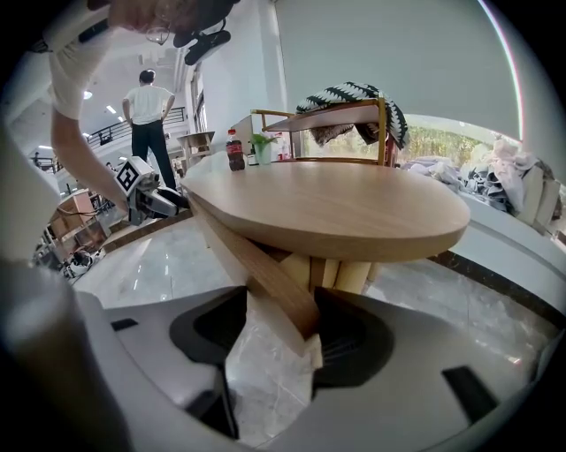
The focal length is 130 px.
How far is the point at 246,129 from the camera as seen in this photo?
1.348 meters

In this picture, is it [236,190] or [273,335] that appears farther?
[273,335]

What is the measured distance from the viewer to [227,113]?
1567 millimetres

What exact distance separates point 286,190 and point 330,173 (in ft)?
0.351

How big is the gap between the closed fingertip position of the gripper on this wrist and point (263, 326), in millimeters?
421

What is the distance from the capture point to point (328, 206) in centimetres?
9.1

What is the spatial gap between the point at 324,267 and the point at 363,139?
0.831 m

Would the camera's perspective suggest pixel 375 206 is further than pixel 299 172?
No

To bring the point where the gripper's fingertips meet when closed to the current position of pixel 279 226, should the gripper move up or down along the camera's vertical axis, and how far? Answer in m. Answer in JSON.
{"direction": "up", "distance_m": 0.052}

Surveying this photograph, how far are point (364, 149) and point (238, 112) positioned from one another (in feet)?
5.072

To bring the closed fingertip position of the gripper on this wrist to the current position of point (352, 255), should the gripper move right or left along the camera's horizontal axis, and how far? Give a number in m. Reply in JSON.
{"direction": "right", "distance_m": 0.043}

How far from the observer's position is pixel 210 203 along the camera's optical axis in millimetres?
118

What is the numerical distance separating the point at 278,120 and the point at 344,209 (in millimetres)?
1418

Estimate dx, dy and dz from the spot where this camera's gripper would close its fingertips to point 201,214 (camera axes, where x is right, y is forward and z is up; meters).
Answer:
(-0.083, 0.031, 0.065)

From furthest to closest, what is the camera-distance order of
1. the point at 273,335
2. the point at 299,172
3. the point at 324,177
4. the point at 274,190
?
the point at 273,335
the point at 299,172
the point at 324,177
the point at 274,190

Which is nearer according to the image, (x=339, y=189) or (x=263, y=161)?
(x=339, y=189)

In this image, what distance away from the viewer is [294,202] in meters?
0.109

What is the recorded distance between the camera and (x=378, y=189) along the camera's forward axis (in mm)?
118

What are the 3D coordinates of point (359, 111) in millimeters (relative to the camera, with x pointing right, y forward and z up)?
(304, 382, 441)

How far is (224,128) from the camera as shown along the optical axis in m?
1.815

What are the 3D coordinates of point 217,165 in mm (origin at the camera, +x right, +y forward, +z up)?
(-858, 1612, 800)

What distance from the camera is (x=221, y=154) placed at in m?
1.594

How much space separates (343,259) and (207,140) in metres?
2.529

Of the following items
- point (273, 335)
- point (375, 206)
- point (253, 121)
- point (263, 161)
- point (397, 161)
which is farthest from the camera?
point (253, 121)

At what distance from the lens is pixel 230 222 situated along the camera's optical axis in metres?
0.111

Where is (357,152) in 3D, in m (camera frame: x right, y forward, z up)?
(0.742, 1.102, 0.707)
